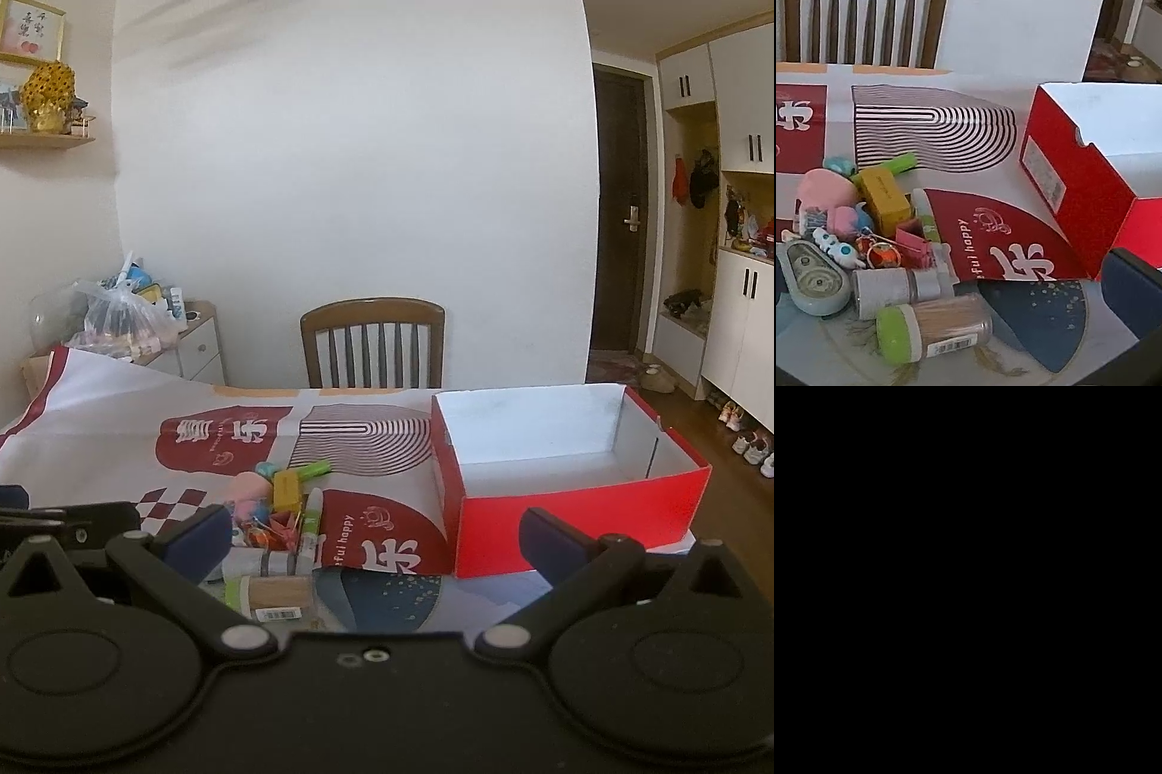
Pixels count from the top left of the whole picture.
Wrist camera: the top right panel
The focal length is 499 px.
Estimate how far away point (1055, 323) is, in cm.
41.4
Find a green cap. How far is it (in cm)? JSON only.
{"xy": [894, 335], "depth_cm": 34.2}
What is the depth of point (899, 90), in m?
0.730
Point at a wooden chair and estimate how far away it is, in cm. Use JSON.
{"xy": [866, 14], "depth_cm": 139.3}
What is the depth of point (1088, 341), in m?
0.400
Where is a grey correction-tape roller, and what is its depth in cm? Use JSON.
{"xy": [813, 280], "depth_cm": 40.1}
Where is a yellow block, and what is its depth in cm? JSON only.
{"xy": [885, 200], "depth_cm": 48.0}
